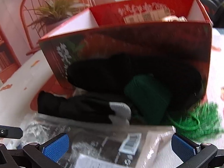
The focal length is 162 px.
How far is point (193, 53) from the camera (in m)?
0.21
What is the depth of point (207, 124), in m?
0.22
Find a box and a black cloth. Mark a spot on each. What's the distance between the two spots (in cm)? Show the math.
Box: at (128, 40), depth ~ 23.1 cm
Black cloth: at (85, 107), depth ~ 23.8 cm
Offset across the image ~ 11.9 cm
Depth offset = 23.8 - 23.1 = 0.7 cm
Total distance = sqrt(offset across the image**2 + depth offset**2) = sqrt(11.9**2 + 0.7**2) = 11.9 cm
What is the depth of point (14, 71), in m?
0.90
